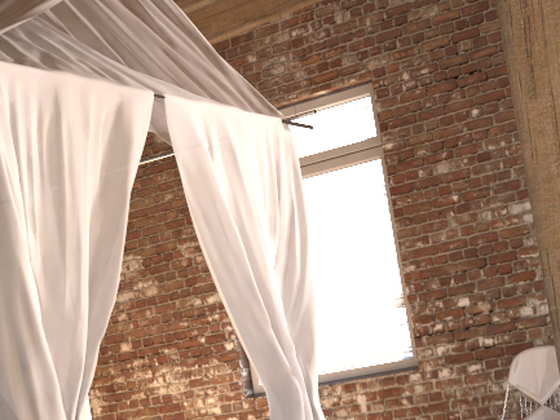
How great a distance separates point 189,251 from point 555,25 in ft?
14.7

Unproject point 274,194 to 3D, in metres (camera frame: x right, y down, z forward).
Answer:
(-0.02, -0.07, 5.05)

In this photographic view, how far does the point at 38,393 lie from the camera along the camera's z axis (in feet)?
12.1

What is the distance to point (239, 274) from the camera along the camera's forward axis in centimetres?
471

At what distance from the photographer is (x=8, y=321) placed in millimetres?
3707

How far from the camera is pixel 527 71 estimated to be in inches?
144

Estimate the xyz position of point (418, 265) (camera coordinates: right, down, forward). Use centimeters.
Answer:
(82, 33, 679)

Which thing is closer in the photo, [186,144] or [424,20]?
[186,144]

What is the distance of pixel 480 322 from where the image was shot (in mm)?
6546

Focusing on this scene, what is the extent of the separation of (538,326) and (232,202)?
7.75ft

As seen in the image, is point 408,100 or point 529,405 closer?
point 529,405

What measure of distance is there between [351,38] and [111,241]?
3.38 metres

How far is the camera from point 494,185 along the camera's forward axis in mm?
6539

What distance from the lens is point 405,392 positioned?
268 inches

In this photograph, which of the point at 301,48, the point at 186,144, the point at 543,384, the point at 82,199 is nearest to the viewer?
the point at 82,199

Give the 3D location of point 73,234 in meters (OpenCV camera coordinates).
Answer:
(-0.67, 0.09, 3.96)

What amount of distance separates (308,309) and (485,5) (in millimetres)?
2532

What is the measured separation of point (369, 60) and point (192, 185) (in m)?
2.72

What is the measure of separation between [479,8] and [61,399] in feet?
12.7

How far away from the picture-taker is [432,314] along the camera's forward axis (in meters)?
6.72

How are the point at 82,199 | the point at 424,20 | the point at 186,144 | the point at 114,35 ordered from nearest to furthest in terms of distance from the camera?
1. the point at 82,199
2. the point at 186,144
3. the point at 114,35
4. the point at 424,20

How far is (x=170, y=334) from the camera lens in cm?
782

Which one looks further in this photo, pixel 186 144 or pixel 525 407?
pixel 525 407
